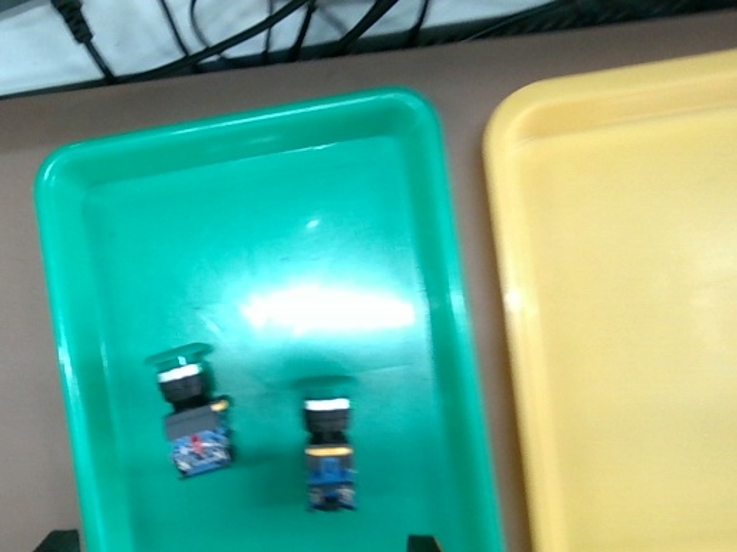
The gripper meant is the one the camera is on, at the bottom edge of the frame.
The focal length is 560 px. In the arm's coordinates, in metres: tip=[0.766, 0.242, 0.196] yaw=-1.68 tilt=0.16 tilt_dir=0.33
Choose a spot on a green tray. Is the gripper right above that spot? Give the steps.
Green tray: at (280, 237)
Spot straight below the gripper: (288, 448)
Error right in the picture ~ -0.003 m
Error up in the picture ~ 0.136 m
Picture right, in the arm's axes = (cos(yaw), sin(yaw)) = (cos(-1.68), sin(-1.68)) = (-0.109, -0.994)
Picture up, in the arm's axes = (-sin(yaw), cos(yaw)) = (0.994, -0.109)
Move = error right * picture right + error up * picture up = -0.003 * (-0.109, -0.994) + 0.136 * (0.994, -0.109) = (0.136, -0.012) m
Target = tip + move = (0.766, 0.242) + (0.136, -0.012) = (0.902, 0.230) m
Length of the move = sqrt(0.136**2 + (-0.012)**2) = 0.137 m
Lined up (within 0.02 m)? 0.137 >= 0.02, so no
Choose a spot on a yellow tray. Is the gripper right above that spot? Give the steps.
Yellow tray: at (615, 165)
Spot straight below the gripper: (288, 448)
Error right in the picture ~ 0.208 m
Error up in the picture ~ 0.176 m
Picture right, in the arm's axes = (cos(yaw), sin(yaw)) = (cos(-1.68), sin(-1.68)) = (-0.109, -0.994)
Picture up, in the arm's axes = (-sin(yaw), cos(yaw)) = (0.994, -0.109)
Move = error right * picture right + error up * picture up = 0.208 * (-0.109, -0.994) + 0.176 * (0.994, -0.109) = (0.152, -0.226) m
Target = tip + move = (0.766, 0.242) + (0.152, -0.226) = (0.918, 0.016) m
Length of the move = sqrt(0.152**2 + (-0.226)**2) = 0.272 m
Lined up (within 0.02 m)? 0.272 >= 0.02, so no
